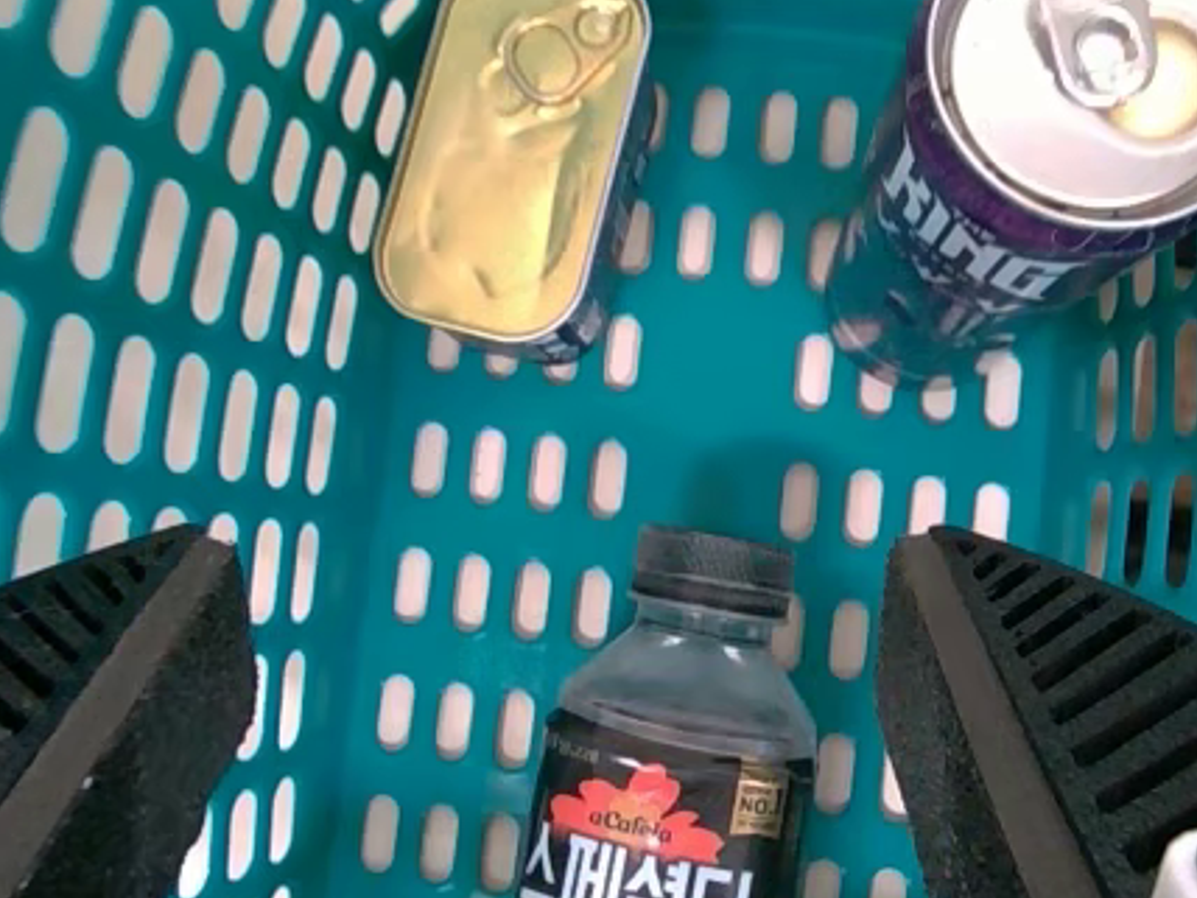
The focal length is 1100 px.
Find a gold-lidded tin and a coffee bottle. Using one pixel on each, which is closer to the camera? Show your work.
Gold-lidded tin: pixel (513, 146), depth: about 28.0 cm
Coffee bottle: pixel (655, 896), depth: about 24.1 cm
Depths: 24.1 < 28.0
Closer to the camera: coffee bottle
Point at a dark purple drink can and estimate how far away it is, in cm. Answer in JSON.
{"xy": [1100, 54], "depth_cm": 16.7}
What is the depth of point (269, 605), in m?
0.278
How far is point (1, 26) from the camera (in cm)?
18.5
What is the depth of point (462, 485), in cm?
32.4
